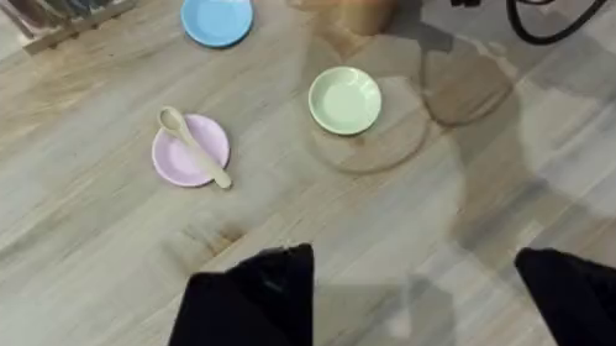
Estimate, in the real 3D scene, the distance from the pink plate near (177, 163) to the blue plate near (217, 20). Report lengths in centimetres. 17.5cm
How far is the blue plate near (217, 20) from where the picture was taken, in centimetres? 50.8cm
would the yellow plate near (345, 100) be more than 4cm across yes
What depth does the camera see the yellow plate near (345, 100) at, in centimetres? 49.5cm
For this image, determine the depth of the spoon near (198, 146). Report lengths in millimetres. 472mm
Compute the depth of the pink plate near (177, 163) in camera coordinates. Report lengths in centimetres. 47.1cm
